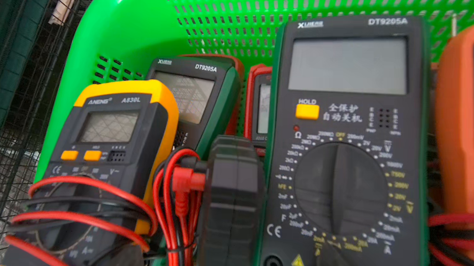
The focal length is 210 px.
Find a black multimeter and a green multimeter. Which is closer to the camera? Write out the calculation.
Black multimeter: pixel (230, 203), depth ≈ 9.2 cm
Green multimeter: pixel (345, 142), depth ≈ 11.5 cm
Comparison: 9.2 < 11.5
Answer: black multimeter
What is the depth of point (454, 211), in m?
0.10
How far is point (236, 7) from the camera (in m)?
0.17
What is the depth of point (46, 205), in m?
0.11
